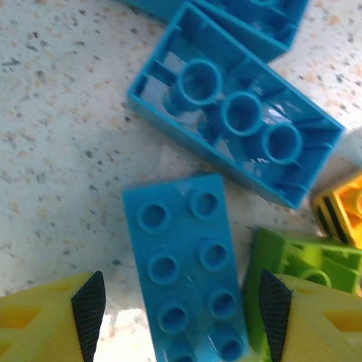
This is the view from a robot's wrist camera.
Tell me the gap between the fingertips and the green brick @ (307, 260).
about 4.5 centimetres
